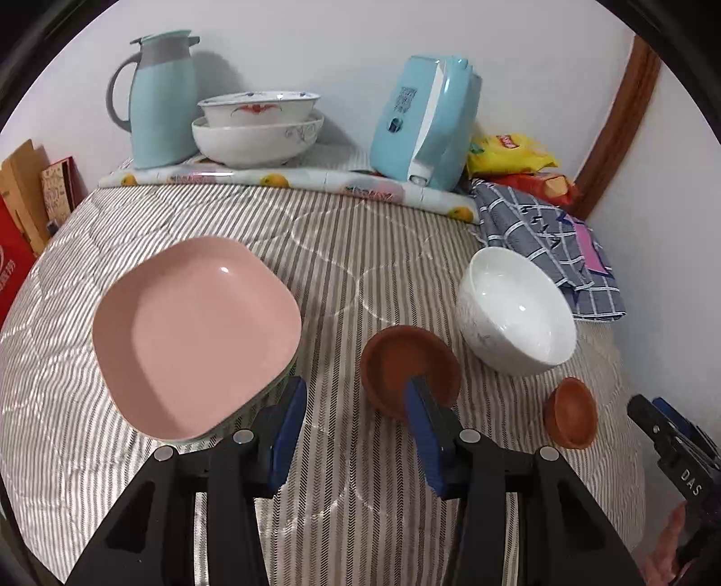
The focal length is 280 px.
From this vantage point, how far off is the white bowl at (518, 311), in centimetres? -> 24.3 centimetres
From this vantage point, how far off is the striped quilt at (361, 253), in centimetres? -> 27.7 centimetres
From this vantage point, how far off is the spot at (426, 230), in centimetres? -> 32.3 centimetres
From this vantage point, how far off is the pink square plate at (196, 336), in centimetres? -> 18.0 centimetres
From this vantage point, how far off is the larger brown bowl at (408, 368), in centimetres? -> 20.1 centimetres
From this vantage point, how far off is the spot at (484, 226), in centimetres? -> 31.4 centimetres
